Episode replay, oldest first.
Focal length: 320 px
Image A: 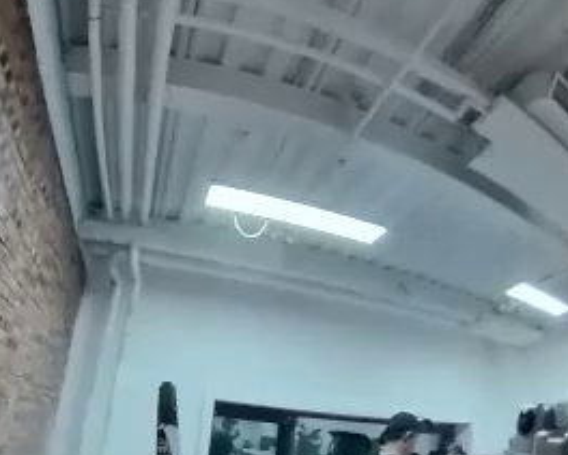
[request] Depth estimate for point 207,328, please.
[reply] 9.5 ft
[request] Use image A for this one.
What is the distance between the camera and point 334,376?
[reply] 10.4 ft
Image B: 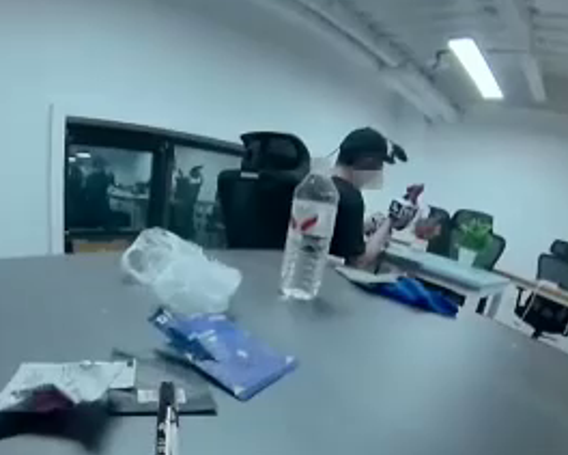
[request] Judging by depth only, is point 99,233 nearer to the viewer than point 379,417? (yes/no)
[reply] no
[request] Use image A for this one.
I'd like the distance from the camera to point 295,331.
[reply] 10.7 ft
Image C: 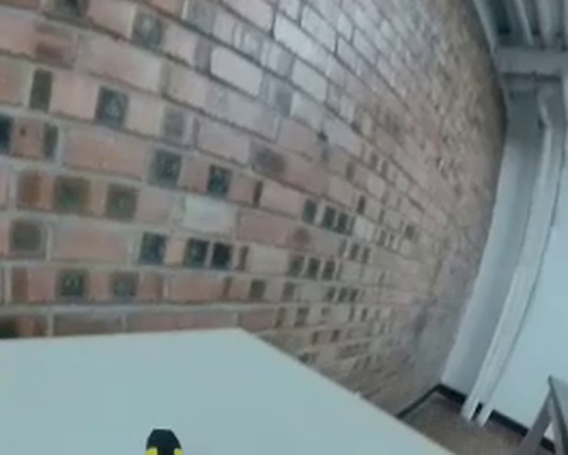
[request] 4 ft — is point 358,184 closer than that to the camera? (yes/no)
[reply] yes
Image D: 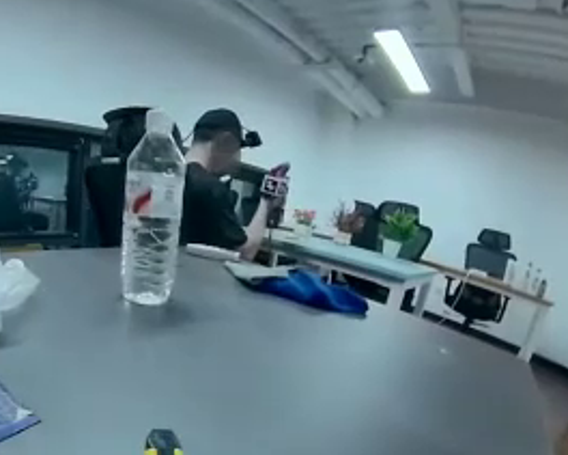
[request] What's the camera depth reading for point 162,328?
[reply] 1.0 ft
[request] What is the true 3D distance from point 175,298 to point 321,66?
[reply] 11.2 ft
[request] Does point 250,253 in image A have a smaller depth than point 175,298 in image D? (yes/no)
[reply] no
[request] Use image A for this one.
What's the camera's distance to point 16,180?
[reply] 3.5 ft
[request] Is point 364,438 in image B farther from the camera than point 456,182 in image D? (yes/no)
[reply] no
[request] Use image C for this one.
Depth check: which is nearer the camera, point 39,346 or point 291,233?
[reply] point 39,346
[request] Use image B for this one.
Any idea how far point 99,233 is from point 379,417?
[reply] 8.3 ft
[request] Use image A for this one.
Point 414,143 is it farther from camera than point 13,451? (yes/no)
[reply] yes
